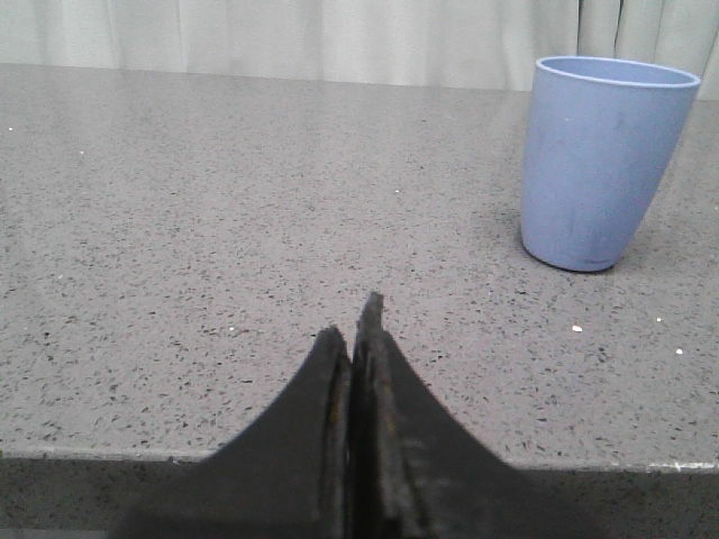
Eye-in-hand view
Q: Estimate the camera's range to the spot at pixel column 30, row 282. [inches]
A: 11 inches from the camera.
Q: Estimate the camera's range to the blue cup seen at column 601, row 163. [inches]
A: 11 inches from the camera.
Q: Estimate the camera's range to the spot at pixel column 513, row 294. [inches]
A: 11 inches from the camera.
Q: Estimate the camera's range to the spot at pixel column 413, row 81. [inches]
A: 30 inches from the camera.
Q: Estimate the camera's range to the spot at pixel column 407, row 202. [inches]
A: 15 inches from the camera.
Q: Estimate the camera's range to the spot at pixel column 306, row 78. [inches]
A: 30 inches from the camera.
